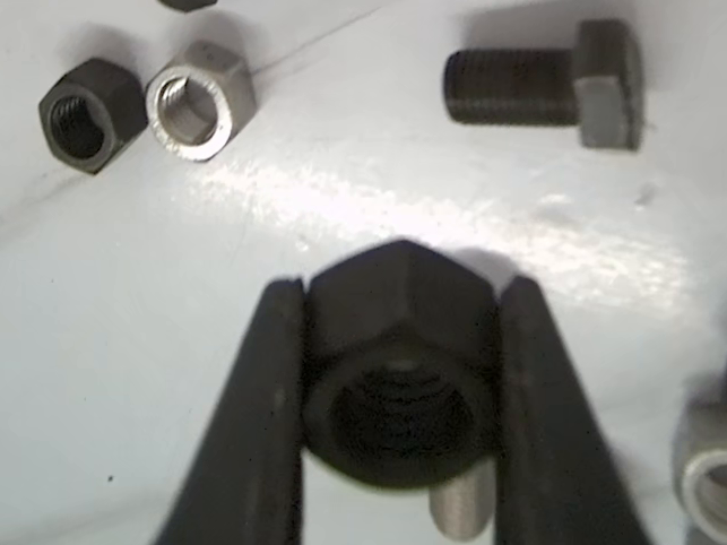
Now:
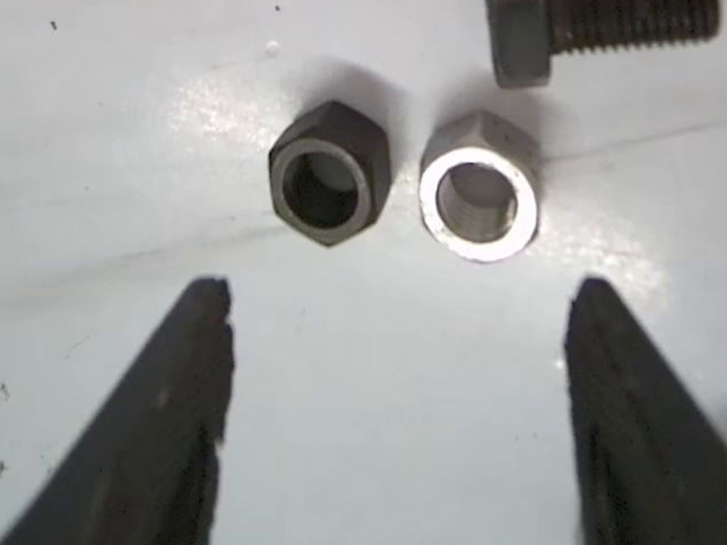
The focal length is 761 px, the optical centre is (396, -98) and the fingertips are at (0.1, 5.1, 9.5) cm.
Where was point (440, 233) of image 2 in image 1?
[168, 143]
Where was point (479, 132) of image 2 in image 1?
[183, 54]
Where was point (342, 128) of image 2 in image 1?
[89, 75]
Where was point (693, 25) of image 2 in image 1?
out of view
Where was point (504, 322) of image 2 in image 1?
[254, 218]
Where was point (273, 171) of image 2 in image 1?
[43, 119]
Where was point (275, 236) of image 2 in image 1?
[79, 183]
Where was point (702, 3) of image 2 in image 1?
out of view
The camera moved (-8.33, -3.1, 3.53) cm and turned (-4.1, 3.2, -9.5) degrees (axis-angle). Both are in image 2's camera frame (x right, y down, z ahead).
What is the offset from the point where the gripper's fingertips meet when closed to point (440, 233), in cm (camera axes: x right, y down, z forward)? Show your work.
In image 1: (168, 143)
Lens distortion: small
Without the rotation = (168, 143) rotated by (4.1, -3.2, 9.5) degrees = (93, 45)
Shift in x = 93 - 440 = -347 px
Pixels from centre = 93 - 396 = -303 px
Depth = (focal length * move right - pixels from centre * move ahead) / shift = (761 * (-8.33) - (-303) * 3.53) / (-347) = (-6339.13 - (-1069.59)) / (-347) = -5269.54 / (-347) = 15.2 cm
Right of the camera ≈ 0.9 cm
Down from the camera ≈ 6.2 cm
From the fingertips = (right, down, depth) - fingertips = (0.9, 6.2, 15.2) - (0.1, 5.1, 9.5) = (0.8, 1.1, 5.7) cm
If I closed now, would that point be between the fingertips? no
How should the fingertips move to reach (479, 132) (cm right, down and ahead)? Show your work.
In image 1: (183, 54)
Lens distortion: small
Without the rotation = (183, 54) rotated by (4.1, -3.2, 9.5) degrees = (121, -40)
Shift in x = 121 - 479 = -358 px
Pixels from centre = 121 - 396 = -275 px
Depth = (focal length * move right - pixels from centre * move ahead) / shift = (761 * (-8.33) - (-275) * 3.53) / (-358) = (-6339.13 - (-970.75)) / (-358) = -5368.38 / (-358) = 15.0 cm
Right of the camera ≈ 1.6 cm
Down from the camera ≈ 4.2 cm
From the fingertips = (right, down, depth) - fingertips = (1.6, 4.2, 15.0) - (0.1, 5.1, 9.5) = (1.5, -0.9, 5.5) cm
If I closed now, would that point be between the fingertips? no
